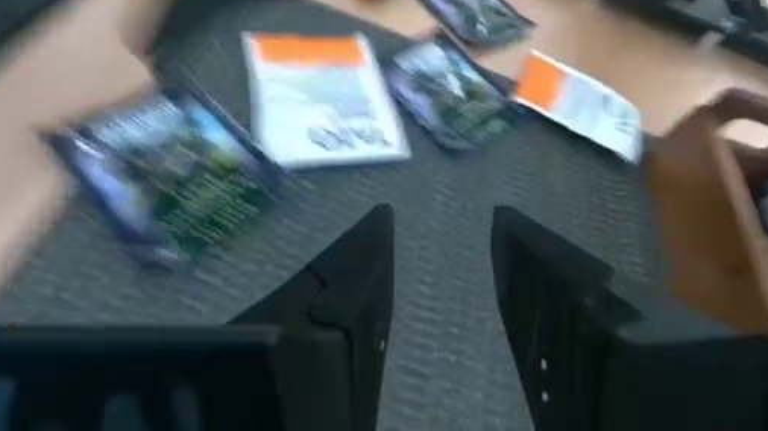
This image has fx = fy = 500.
Query: If the picture were reflected across its vertical centre line, is the white Tazo sachet at pixel x=327, y=122 then to the right or left of the dark tea sachet at pixel x=175, y=173?
Result: left
Query: In this frame rotated by 180 degrees, is the white Tazo sachet at pixel x=327, y=122 to the right or left of the dark tea sachet at pixel x=175, y=173?
Result: left
